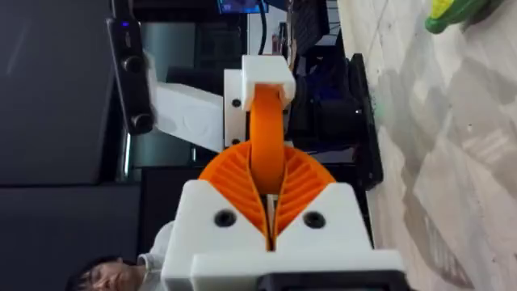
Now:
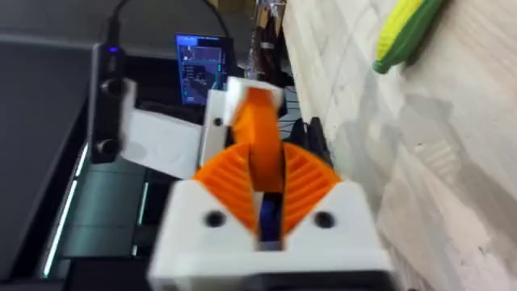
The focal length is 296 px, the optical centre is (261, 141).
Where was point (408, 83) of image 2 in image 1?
[468, 45]
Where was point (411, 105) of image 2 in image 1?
[468, 73]
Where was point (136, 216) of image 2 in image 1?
hidden
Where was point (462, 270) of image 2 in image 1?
[492, 265]
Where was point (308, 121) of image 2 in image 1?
[349, 57]
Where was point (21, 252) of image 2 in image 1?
[102, 162]
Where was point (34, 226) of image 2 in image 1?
[106, 141]
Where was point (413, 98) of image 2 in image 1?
[471, 64]
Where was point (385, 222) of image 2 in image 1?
[421, 189]
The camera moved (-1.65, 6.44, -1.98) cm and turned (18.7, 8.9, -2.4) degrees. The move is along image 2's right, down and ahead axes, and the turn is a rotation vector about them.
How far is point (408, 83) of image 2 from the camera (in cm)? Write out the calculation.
Match in image 1: (468, 45)
Lens distortion: small
Corrected for the turn = (468, 45) rotated by (-18.7, -8.9, 2.4) degrees = (400, 155)
Shift in y = 155 - 83 = 72 px
Pixels from centre = 155 - 141 = 14 px
Depth = (focal length * move down - pixels from centre * move ahead) / shift = (296 * 6.44 - 14 * (-1.98)) / 72 = (1906.24 - (-27.72)) / 72 = 1933.96 / 72 = 26.9 cm
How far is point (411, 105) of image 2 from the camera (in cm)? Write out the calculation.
Match in image 1: (468, 73)
Lens distortion: small
Corrected for the turn = (468, 73) rotated by (-18.7, -8.9, 2.4) degrees = (404, 180)
Shift in y = 180 - 105 = 75 px
Pixels from centre = 180 - 141 = 39 px
Depth = (focal length * move down - pixels from centre * move ahead) / shift = (296 * 6.44 - 39 * (-1.98)) / 75 = (1906.24 - (-77.22)) / 75 = 1983.46 / 75 = 26.4 cm
